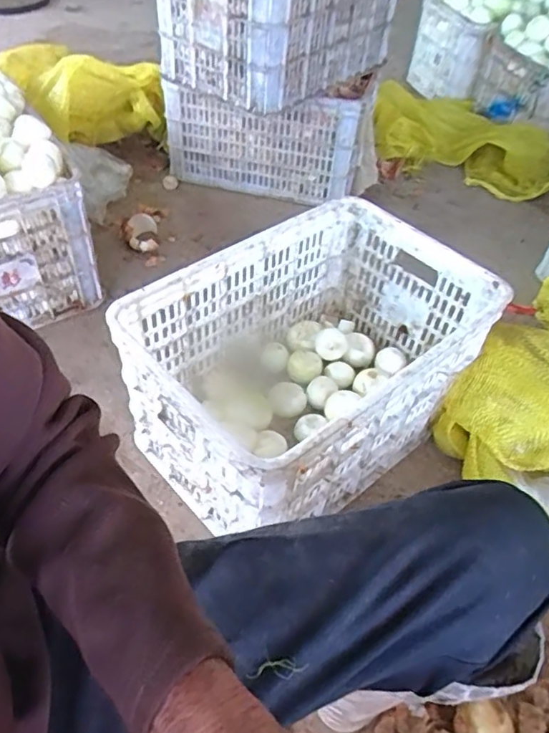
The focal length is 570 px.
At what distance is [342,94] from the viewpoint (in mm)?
1341

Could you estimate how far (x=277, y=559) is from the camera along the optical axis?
0.364 metres

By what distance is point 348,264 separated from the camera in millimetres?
1101

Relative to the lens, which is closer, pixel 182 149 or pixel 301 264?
pixel 301 264

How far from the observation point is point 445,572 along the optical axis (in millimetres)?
337

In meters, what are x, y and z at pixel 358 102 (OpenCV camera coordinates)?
(0.191, -0.597, 1.325)

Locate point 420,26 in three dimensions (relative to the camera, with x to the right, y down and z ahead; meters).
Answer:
(0.444, -1.036, 1.796)

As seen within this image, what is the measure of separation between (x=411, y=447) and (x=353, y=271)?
0.350 m

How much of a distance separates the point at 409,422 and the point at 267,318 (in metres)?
0.336

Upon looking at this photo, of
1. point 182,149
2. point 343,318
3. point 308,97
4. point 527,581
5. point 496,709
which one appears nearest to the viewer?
point 527,581

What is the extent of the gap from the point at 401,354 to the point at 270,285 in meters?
0.278

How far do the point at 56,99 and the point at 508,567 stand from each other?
154.7 centimetres

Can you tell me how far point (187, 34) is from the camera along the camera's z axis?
127.6cm

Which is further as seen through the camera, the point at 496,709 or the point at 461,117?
the point at 461,117

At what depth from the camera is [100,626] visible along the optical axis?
0.241 m

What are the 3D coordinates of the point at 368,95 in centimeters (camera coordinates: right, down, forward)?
(22.2, -63.9, 138.1)

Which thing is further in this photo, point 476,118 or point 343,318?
point 476,118

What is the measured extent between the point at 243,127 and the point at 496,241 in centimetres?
67.9

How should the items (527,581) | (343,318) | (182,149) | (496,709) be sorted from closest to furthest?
1. (527,581)
2. (496,709)
3. (343,318)
4. (182,149)

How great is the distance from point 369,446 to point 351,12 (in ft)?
3.343

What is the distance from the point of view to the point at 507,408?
2.832 ft

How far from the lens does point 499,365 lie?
894mm

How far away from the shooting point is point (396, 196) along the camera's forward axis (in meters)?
1.530
